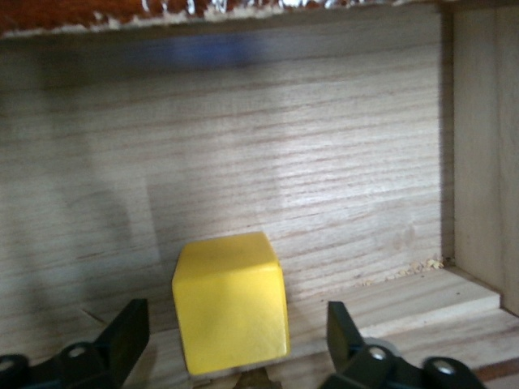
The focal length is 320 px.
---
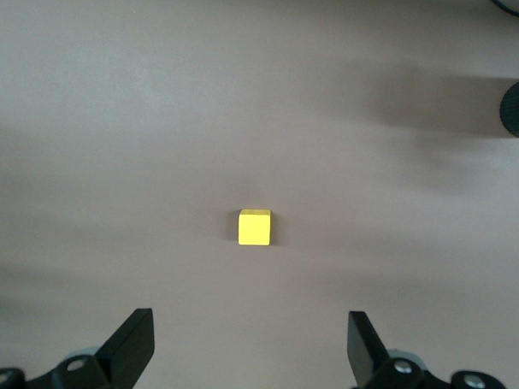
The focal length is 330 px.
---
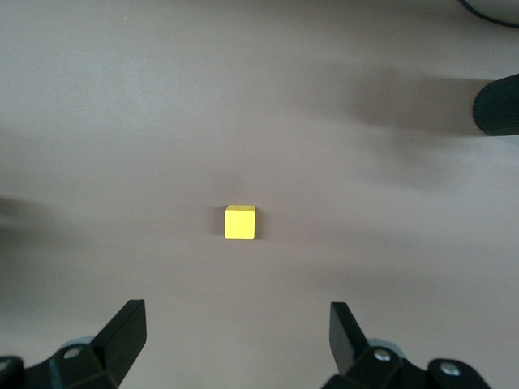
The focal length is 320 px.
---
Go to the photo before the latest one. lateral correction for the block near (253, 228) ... Left by 2.1 cm.
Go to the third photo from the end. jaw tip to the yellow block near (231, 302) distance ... 2.7 cm.
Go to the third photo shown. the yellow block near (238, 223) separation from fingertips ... 36.2 cm.
